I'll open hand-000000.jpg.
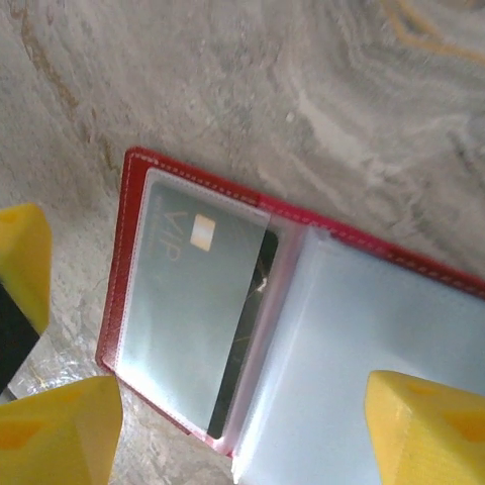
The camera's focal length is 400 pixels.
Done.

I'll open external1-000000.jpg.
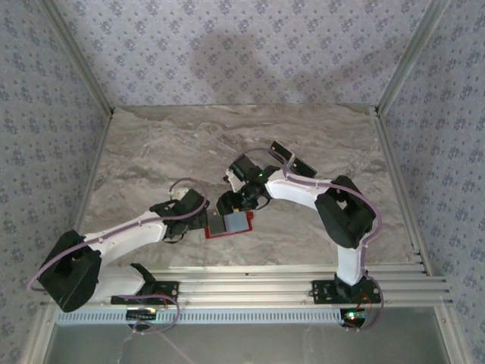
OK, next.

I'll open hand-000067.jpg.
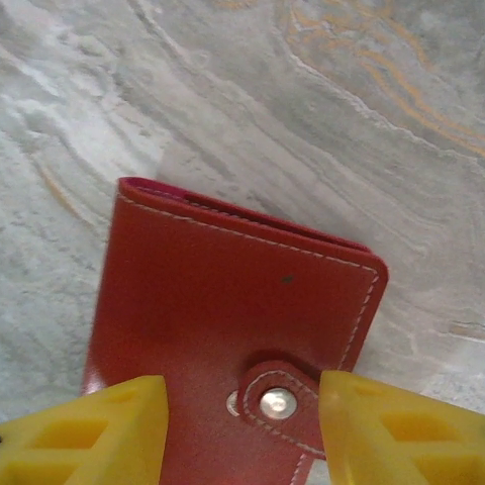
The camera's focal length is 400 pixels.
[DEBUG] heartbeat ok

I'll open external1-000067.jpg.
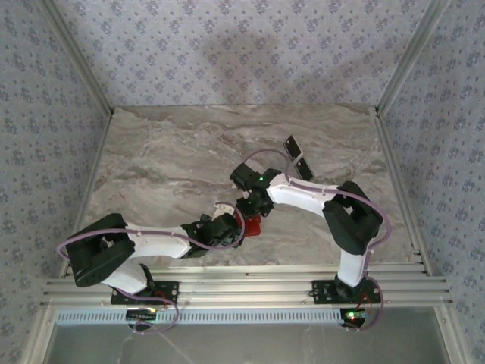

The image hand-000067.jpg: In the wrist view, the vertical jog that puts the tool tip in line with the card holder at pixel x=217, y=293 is 1.7 cm up.
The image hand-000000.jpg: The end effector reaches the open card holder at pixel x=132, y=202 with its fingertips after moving 4.5 cm left, 1.8 cm up and 8.5 cm forward.
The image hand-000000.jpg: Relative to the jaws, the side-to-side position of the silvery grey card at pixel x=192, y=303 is 1.9 cm left.
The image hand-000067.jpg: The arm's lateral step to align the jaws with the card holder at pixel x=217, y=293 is 0.7 cm left.
